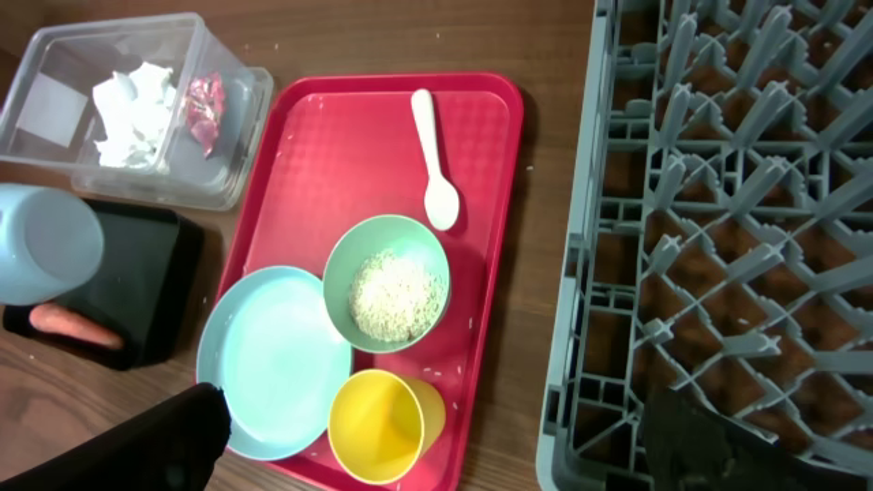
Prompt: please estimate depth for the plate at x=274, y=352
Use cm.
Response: 44.8 cm.

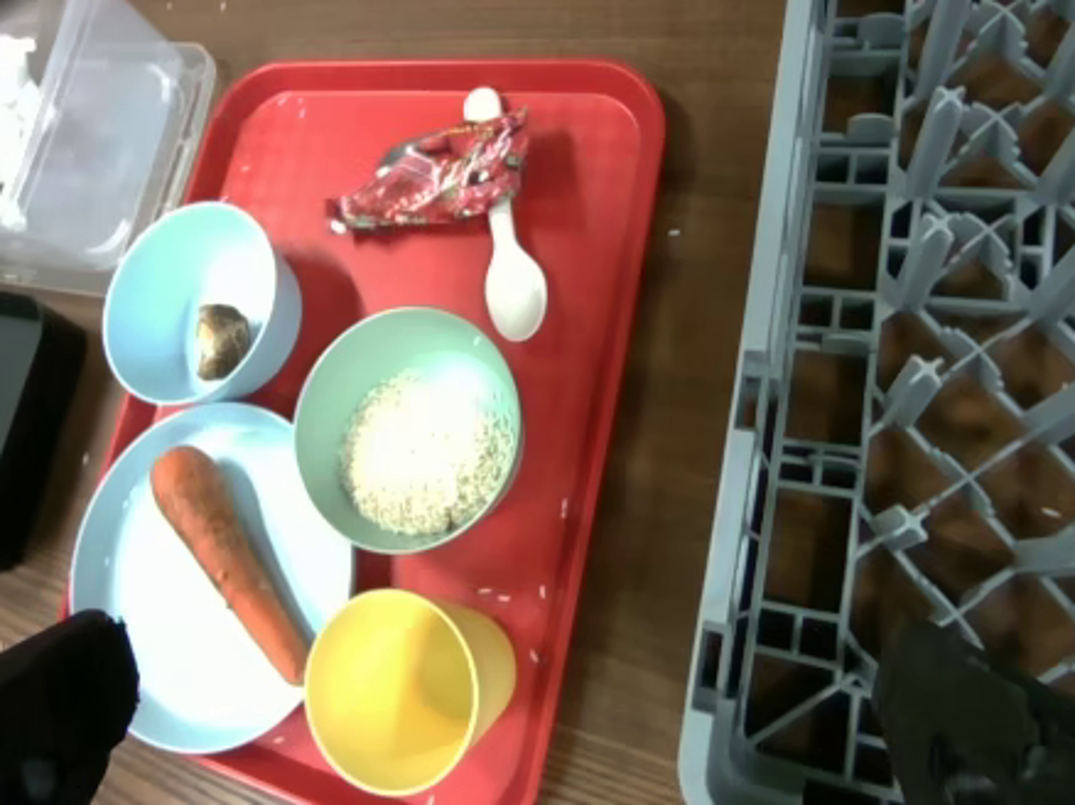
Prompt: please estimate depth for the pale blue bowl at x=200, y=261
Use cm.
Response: 46.9 cm.

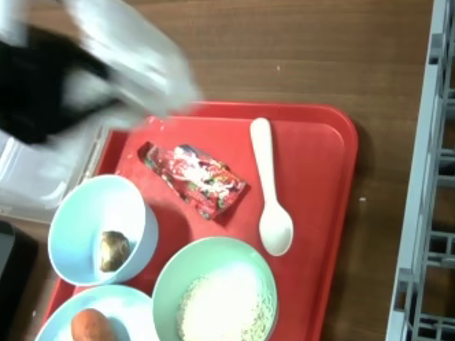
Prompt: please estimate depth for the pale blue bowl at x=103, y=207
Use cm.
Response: 48.0 cm.

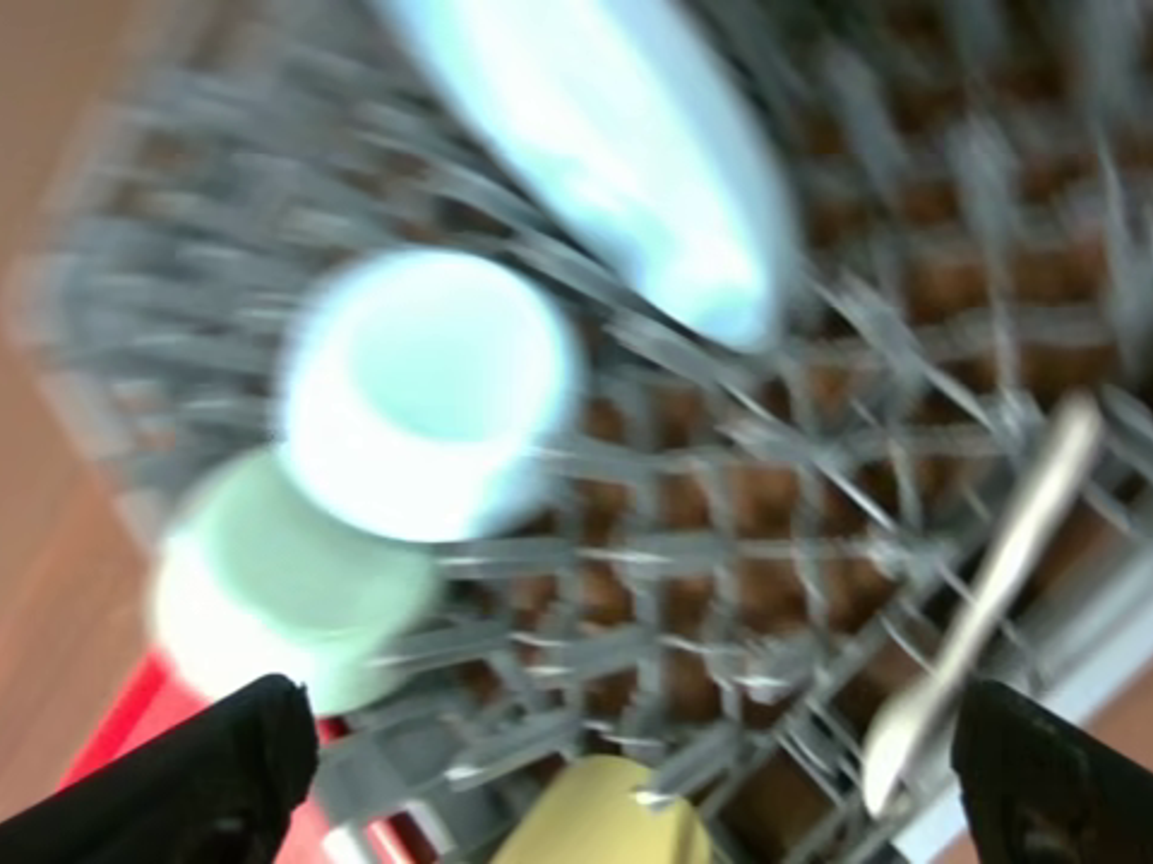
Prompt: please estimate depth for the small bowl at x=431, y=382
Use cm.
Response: 27.8 cm.

